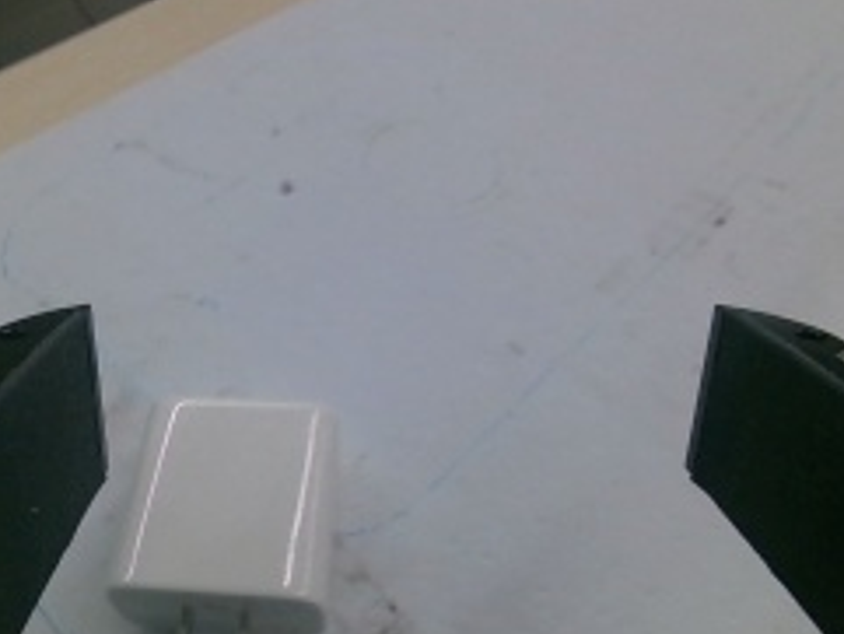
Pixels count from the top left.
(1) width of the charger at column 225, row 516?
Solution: I'd put it at 0.044 meters.
